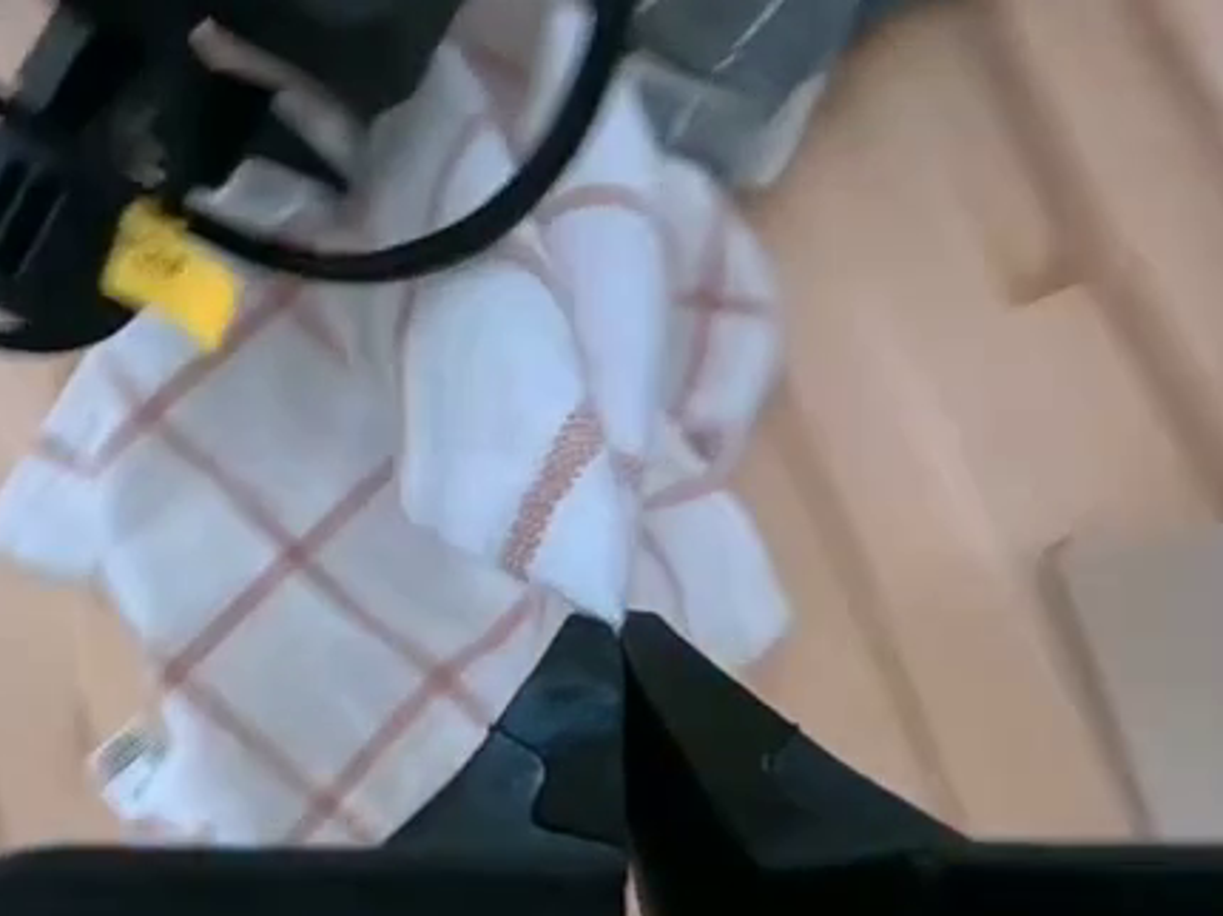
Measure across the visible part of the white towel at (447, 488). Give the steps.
Physical size: about 23.1 cm
Edge pixels: (142, 636), (777, 330)
Size in pixels = sqrt((777 - 142)^2 + (636 - 330)^2) = 705 px
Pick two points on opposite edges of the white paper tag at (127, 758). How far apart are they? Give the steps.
Physical size: about 3.2 cm
Edge pixels: (111, 806), (141, 720)
Size in pixels = sqrt((141 - 111)^2 + (806 - 720)^2) = 91 px
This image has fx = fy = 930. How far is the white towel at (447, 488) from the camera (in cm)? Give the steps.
Distance = focal length * physical size / size in pixels = 930 * 23.1 / 705 = 30.5 cm
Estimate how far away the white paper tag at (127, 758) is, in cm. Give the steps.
Distance = focal length * physical size / size in pixels = 930 * 3.2 / 91 = 32.7 cm
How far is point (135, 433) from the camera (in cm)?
30.5
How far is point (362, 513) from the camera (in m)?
0.30
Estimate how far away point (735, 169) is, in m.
0.29
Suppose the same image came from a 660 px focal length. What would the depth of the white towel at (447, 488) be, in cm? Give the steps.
Distance = focal length * physical size / size in pixels = 660 * 23.1 / 705 = 21.6 cm
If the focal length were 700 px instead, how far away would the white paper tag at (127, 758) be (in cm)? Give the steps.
Distance = focal length * physical size / size in pixels = 700 * 3.2 / 91 = 24.6 cm
